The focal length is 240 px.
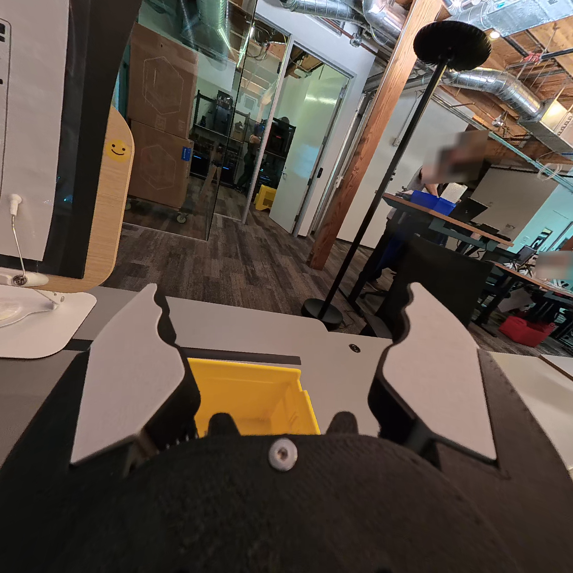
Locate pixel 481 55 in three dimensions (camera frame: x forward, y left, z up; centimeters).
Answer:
(128.8, -104.6, 123.5)

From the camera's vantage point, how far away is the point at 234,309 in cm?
59.9

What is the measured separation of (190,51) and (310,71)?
2.712m

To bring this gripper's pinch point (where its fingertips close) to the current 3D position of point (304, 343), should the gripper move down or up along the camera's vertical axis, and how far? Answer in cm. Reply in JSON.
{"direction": "down", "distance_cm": 14.4}

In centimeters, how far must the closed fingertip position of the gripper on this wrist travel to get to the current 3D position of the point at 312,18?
424.5

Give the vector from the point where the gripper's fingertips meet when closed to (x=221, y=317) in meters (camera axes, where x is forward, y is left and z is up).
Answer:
(0.413, 0.150, -0.078)

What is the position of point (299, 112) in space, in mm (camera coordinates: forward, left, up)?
(4293, -227, 3110)

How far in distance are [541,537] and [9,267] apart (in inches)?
16.84

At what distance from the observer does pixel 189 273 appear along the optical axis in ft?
6.711

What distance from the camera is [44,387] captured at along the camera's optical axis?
0.310m

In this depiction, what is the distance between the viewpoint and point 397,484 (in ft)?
0.150

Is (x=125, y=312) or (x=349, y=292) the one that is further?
(x=349, y=292)

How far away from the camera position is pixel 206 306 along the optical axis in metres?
0.570

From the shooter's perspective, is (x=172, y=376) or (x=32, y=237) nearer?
(x=172, y=376)

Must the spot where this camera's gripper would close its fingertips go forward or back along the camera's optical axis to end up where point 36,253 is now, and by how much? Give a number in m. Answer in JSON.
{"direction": "forward", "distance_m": 0.132}

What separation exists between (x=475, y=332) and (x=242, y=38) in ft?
19.195

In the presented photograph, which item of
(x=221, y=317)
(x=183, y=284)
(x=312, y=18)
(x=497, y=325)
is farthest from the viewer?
(x=497, y=325)

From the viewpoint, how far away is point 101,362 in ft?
0.248

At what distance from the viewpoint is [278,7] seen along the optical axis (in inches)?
108.84

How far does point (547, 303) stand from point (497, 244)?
2.496m

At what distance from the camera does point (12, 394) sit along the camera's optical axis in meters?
0.292

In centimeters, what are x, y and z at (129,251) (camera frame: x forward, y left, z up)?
(202.9, 132.6, 29.6)

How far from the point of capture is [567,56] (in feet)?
8.662

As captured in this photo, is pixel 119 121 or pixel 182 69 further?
pixel 182 69

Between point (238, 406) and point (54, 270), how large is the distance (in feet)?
0.951

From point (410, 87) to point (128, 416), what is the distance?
439.9 centimetres

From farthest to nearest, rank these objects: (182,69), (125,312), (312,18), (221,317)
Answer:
(312,18) → (182,69) → (221,317) → (125,312)
